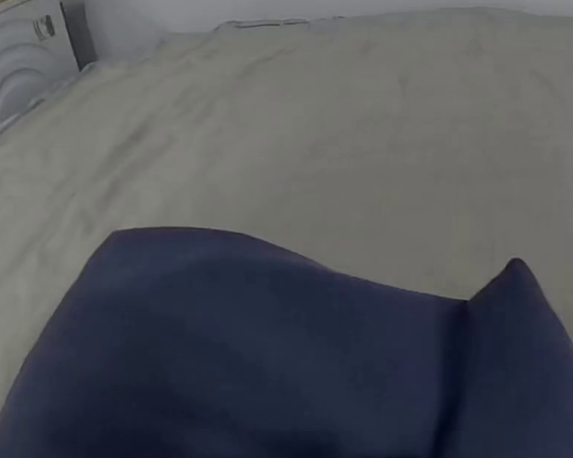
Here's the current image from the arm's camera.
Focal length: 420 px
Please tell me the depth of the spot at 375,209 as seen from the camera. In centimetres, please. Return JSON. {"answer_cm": 23.9}
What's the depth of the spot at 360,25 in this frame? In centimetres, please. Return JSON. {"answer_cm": 49.8}
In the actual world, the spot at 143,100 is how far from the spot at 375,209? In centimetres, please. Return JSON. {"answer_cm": 35.0}
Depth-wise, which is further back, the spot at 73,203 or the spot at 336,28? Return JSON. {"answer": "spot at 336,28"}
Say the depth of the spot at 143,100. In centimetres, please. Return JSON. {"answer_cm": 47.3}
